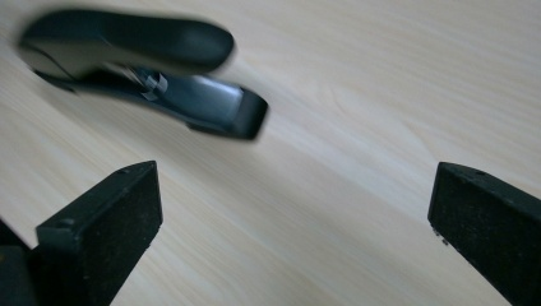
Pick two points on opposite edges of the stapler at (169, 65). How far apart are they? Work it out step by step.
Physical span ≈ 18.1 cm
Opposite edges: (29, 23), (253, 91)
Span in the image = √((253 - 29)² + (91 - 23)²) = 234 px
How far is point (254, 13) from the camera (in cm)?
29.1
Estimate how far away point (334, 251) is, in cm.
20.3
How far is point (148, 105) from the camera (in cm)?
24.6
